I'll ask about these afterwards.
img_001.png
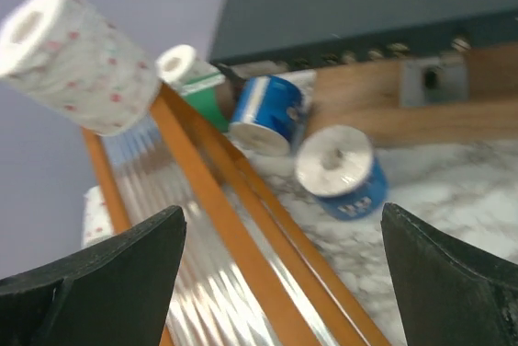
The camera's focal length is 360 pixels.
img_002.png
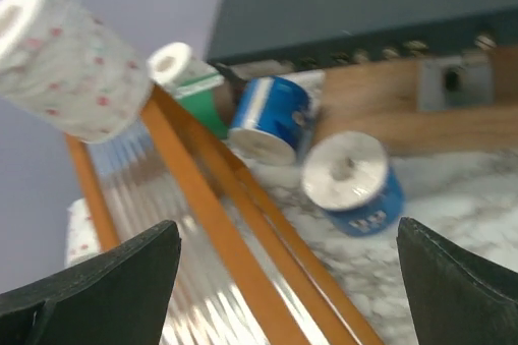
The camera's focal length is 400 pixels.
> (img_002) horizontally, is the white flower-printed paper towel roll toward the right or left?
Left.
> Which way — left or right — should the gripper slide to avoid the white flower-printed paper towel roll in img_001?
Right.
